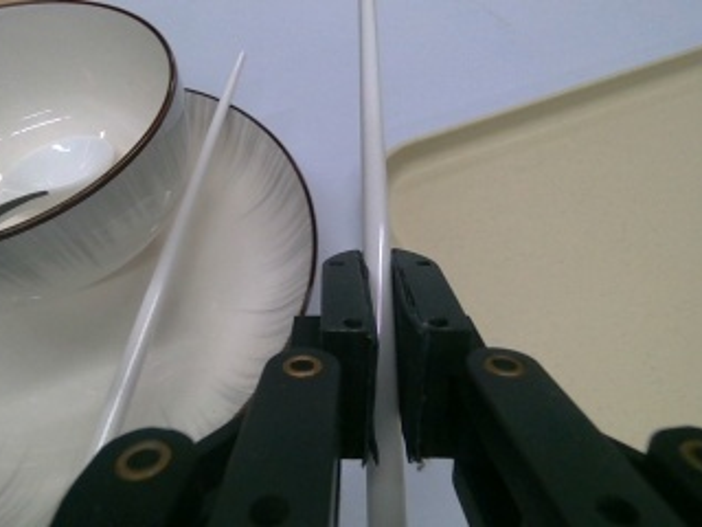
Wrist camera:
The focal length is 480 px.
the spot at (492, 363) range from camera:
3 inches.
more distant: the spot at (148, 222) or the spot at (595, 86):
The spot at (595, 86).
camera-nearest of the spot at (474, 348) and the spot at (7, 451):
The spot at (474, 348).
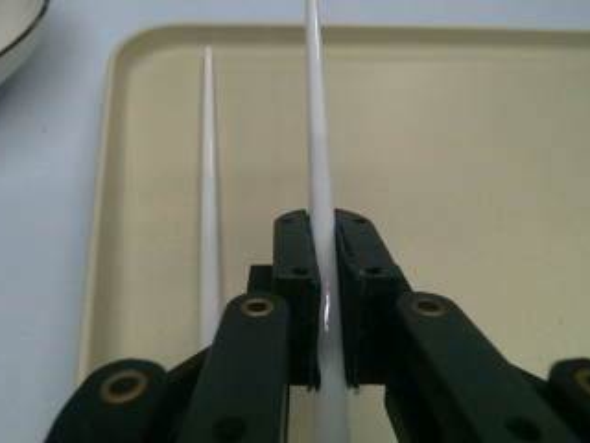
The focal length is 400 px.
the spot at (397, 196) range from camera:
7 inches.
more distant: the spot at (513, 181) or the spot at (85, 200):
The spot at (513, 181).
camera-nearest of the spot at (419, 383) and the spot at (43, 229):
The spot at (419, 383).
